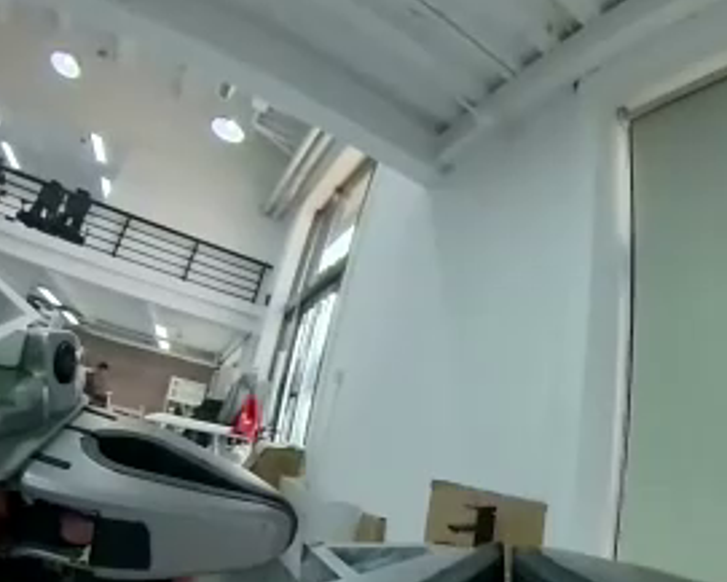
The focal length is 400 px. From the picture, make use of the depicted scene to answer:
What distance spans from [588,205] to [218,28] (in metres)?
2.059

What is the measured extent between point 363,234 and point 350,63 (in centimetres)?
154.9

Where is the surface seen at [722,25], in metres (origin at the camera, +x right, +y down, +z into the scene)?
(1.243, -1.101, 1.019)

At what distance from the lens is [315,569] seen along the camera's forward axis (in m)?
0.992

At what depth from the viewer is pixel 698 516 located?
73.6 centimetres

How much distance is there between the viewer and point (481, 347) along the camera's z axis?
1589mm

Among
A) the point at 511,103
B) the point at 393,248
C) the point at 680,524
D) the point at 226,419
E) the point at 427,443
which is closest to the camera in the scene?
the point at 680,524

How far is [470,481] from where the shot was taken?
136.2cm

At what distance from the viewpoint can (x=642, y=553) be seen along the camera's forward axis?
840 millimetres

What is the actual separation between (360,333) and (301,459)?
106.8cm

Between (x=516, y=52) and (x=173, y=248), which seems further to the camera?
(x=173, y=248)

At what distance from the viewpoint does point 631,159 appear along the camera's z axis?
4.705ft

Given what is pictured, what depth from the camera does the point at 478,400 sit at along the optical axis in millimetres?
1485

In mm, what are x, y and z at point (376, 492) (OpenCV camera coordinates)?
(25, 1015, 1952)

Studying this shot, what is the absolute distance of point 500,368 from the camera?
1.436 meters

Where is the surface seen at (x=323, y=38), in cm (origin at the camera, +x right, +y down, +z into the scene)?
(-28.4, -136.6, 216.2)

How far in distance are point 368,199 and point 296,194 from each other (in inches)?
158.18

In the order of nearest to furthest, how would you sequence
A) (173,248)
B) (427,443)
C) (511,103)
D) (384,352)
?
(427,443) → (511,103) → (384,352) → (173,248)

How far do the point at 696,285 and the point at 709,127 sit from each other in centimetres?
67.7

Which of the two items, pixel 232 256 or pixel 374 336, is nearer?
pixel 374 336

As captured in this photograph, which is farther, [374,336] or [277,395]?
[277,395]

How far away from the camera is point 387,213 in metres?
3.224

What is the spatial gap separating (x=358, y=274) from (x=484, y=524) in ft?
7.915
